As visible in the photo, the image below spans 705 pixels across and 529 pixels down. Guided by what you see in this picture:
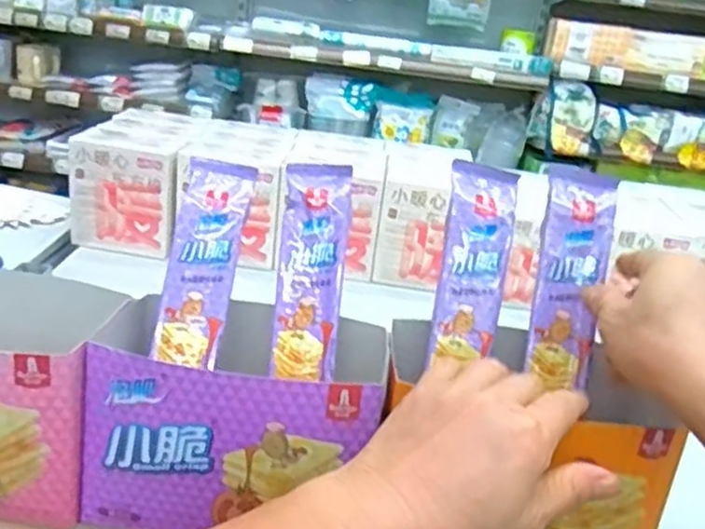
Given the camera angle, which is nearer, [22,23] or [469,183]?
[469,183]

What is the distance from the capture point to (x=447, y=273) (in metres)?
0.44

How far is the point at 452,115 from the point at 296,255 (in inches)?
64.77

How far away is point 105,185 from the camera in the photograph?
772 mm

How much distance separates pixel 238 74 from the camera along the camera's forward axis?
206.2cm

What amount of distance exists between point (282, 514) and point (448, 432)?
0.07m

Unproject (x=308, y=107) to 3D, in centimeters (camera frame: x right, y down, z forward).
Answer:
(-12.3, -43.6, 198.6)

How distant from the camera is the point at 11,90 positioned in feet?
6.38

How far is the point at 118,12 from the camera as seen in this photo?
1931 millimetres

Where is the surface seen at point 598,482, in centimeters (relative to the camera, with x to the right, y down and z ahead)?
(11.1, 9.9, 32.3)

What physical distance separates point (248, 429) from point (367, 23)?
6.100 feet

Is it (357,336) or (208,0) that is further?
(208,0)

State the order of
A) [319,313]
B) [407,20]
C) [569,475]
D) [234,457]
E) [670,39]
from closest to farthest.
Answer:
1. [569,475]
2. [234,457]
3. [319,313]
4. [670,39]
5. [407,20]

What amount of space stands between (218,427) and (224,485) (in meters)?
0.04

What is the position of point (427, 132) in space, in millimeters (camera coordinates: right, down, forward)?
(208, -366, 1988)

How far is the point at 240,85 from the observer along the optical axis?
2048 mm

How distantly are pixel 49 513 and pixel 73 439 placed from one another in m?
0.05

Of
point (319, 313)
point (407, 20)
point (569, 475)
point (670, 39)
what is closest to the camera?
point (569, 475)

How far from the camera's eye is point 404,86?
2038mm

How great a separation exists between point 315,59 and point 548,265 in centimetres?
157.6

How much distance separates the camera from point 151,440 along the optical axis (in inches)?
15.08

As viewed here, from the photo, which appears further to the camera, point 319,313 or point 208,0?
point 208,0

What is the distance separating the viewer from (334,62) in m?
1.89
